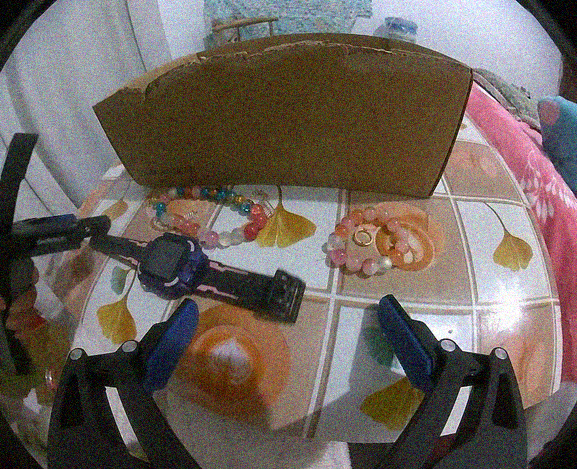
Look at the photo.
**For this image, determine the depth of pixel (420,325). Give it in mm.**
77 millimeters

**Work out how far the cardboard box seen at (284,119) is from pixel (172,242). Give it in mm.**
113 millimeters

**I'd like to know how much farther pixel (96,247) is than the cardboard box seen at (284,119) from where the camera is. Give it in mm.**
34 millimeters

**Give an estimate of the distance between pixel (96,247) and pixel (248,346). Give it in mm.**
188 millimeters

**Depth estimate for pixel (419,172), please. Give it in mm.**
141 millimeters

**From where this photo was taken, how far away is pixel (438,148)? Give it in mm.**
120 millimeters

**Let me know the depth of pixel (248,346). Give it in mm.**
110 millimeters

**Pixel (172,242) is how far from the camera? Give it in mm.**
142 millimeters

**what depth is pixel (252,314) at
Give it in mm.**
121 millimeters

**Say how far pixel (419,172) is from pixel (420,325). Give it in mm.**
117 millimeters

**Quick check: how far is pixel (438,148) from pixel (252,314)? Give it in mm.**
165 millimeters

